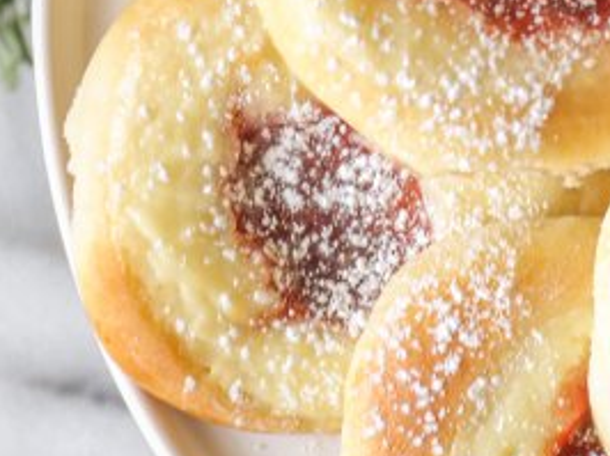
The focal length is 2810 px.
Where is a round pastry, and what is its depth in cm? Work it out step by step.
Pixel: (241, 207)
Edge pixels: (118, 19), (338, 422)
Size in pixels = √((338 - 118)² + (422 - 19)²) = 459 px
Physical size ≈ 7.3 cm
Depth = focal length × physical size / size in pixels = 2810 × 7.3 / 459 = 44.7 cm
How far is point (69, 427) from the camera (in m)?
0.554
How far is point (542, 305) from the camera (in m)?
0.435
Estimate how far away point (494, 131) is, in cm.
41.8
